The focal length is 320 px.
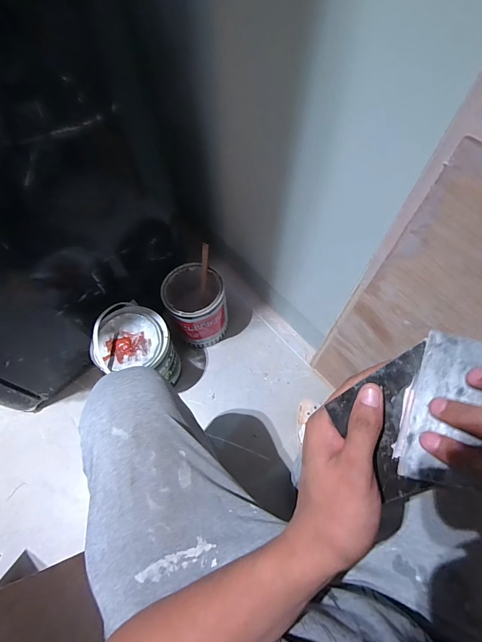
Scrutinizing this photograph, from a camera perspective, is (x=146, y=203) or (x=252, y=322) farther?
(x=252, y=322)

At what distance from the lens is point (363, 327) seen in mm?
608

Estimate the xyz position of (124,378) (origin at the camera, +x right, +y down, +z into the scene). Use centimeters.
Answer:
(-15.1, 7.5, 41.0)

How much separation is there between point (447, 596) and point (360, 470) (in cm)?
29.3

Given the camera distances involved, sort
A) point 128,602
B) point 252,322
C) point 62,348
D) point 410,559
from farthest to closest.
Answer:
point 252,322 > point 62,348 > point 410,559 > point 128,602

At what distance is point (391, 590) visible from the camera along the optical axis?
358 millimetres

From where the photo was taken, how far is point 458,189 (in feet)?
1.086

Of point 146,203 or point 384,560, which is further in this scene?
point 146,203

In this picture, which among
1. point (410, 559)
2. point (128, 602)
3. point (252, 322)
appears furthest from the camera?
point (252, 322)

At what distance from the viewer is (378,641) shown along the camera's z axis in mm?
280

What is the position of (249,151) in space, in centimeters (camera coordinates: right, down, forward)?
(2.4, -46.2, 85.8)

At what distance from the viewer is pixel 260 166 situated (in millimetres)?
880

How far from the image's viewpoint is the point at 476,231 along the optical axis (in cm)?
34.4

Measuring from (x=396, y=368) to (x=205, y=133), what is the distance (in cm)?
80.3

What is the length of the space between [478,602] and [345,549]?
31.3 centimetres

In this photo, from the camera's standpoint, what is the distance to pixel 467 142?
0.982 ft

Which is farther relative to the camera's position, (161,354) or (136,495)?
(161,354)

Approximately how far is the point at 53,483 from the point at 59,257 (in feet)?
1.875

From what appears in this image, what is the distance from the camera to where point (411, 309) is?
0.482 metres

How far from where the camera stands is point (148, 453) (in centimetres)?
37.6

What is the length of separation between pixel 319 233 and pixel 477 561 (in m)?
0.589

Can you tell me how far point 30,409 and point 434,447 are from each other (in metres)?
0.975

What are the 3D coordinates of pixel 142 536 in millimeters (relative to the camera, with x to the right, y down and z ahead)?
(-112, 245, 358)
